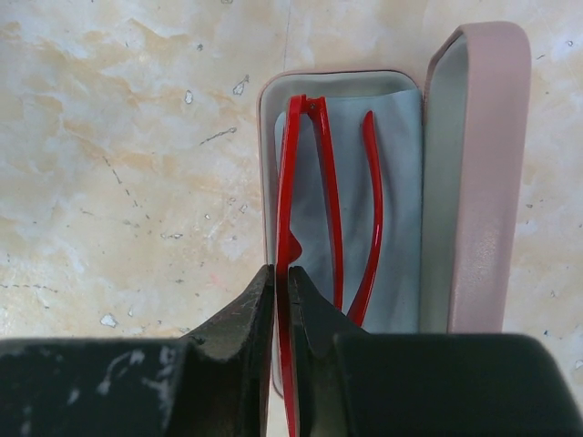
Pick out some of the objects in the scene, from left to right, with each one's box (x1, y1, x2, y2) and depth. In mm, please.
1. pink eyeglasses case: [257, 22, 531, 333]; 83 mm
2. gray cleaning cloth: [291, 90, 423, 332]; 174 mm

